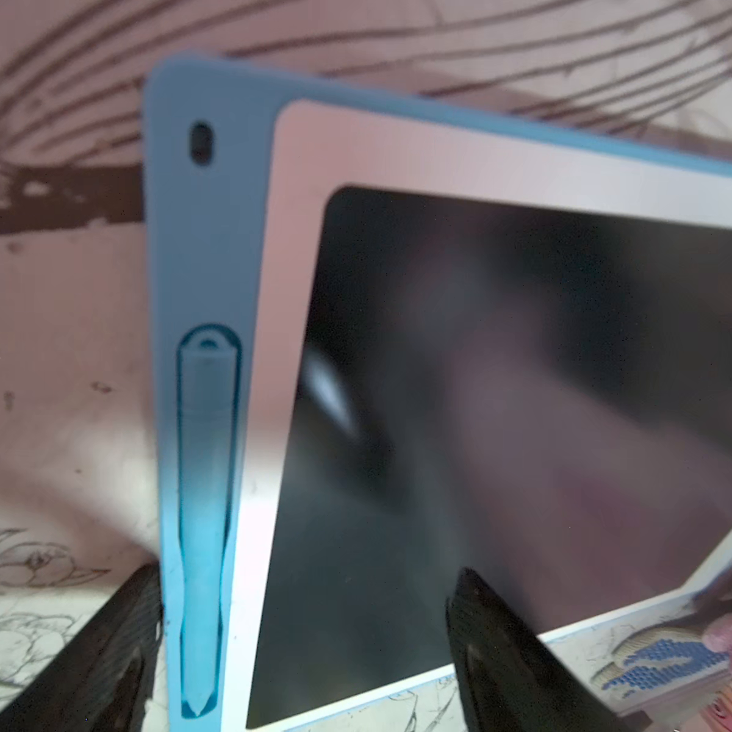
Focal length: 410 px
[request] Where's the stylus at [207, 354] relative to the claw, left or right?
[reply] Left
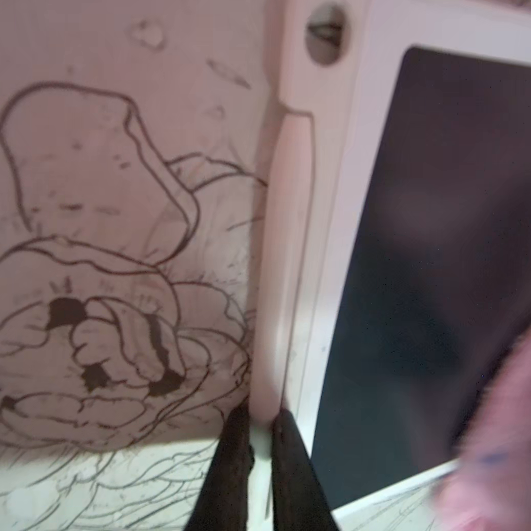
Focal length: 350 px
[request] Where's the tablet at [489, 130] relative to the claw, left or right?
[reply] Right
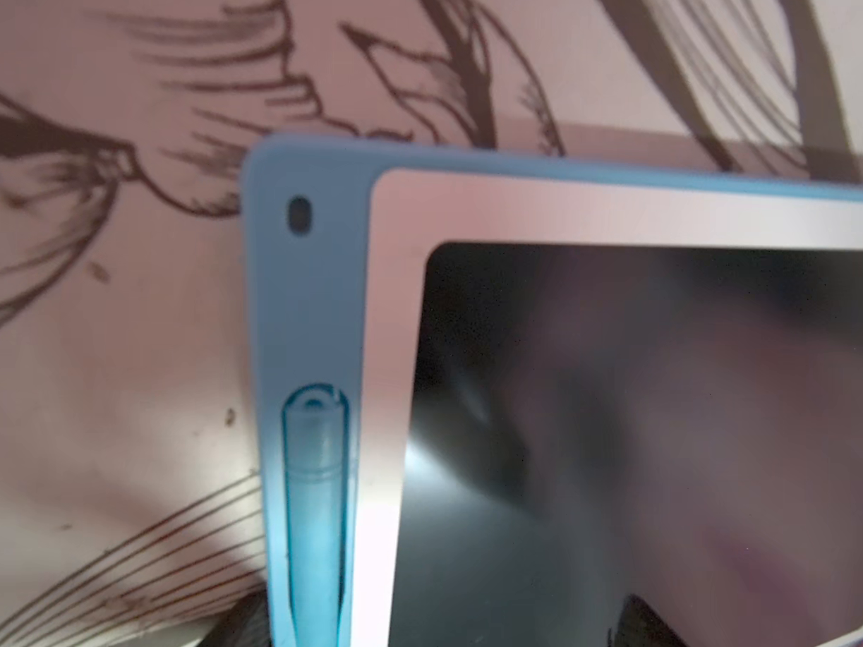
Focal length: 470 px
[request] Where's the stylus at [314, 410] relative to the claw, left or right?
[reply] Left
